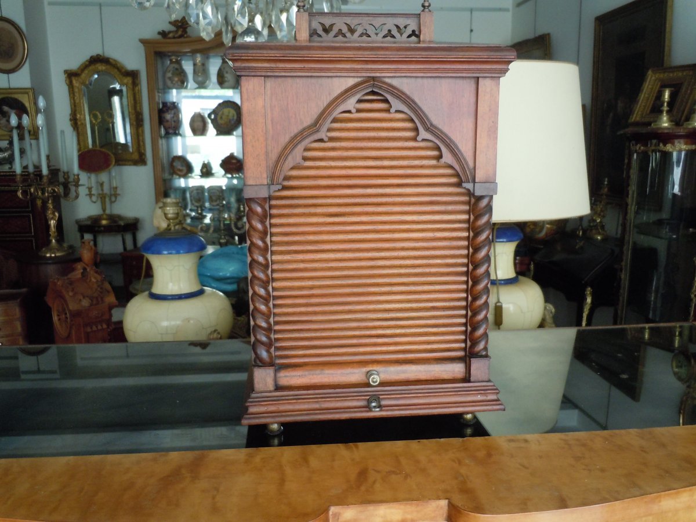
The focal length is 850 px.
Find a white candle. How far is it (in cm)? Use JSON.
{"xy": [42, 145], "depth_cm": 317.0}
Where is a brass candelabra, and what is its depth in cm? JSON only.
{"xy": [48, 195], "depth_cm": 323.2}
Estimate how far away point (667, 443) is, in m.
1.15
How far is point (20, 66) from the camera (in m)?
4.68
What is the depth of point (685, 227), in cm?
260.0
